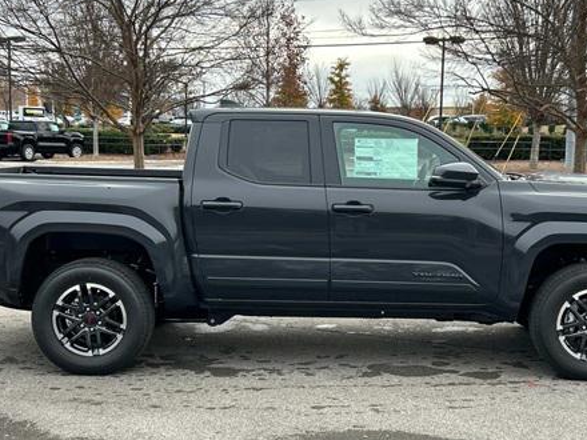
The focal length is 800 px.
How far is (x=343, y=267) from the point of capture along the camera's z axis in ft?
17.8

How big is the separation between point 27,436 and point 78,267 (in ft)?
4.61

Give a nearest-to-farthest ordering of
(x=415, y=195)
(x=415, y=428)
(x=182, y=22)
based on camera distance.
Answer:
(x=415, y=428), (x=415, y=195), (x=182, y=22)

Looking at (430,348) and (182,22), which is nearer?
(430,348)

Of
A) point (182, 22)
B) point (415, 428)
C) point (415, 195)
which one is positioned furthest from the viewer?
point (182, 22)

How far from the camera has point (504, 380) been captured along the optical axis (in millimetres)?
5444

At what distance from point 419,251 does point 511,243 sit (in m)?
0.62

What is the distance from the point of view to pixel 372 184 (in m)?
5.47

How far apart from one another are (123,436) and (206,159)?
6.59 feet

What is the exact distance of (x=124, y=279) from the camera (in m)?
5.56

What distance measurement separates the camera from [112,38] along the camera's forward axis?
48.5 ft

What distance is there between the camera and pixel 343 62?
50.4 meters

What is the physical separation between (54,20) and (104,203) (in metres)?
10.0

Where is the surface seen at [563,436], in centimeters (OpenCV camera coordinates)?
(151, 121, 436)

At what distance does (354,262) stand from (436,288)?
1.95ft

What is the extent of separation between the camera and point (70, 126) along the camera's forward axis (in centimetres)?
6015

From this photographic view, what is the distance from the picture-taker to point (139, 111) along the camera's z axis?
49.4 ft

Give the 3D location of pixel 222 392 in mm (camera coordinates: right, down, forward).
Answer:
(-467, 1133, 5238)

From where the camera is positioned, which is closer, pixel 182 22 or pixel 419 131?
pixel 419 131

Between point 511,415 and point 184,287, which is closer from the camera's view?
point 511,415

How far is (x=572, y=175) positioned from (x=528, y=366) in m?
1.68

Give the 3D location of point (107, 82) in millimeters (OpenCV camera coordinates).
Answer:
(-3776, -2804, 16531)

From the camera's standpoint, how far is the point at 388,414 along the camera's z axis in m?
4.79
